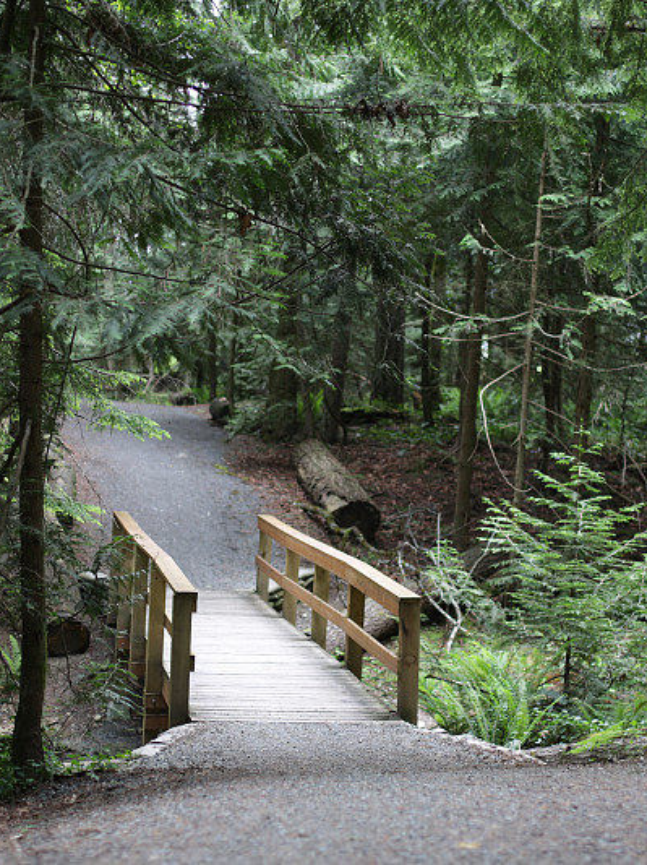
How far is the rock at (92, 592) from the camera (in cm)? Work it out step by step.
Opposite edges: (94, 571), (94, 618)
Physical size ~ 29.2 cm
Apparent size = 618 - 571 = 47 px
Focal length ~ 880 px
Depth = focal length * physical size / apparent size = 880 * 29.2 / 47 = 546.7 cm
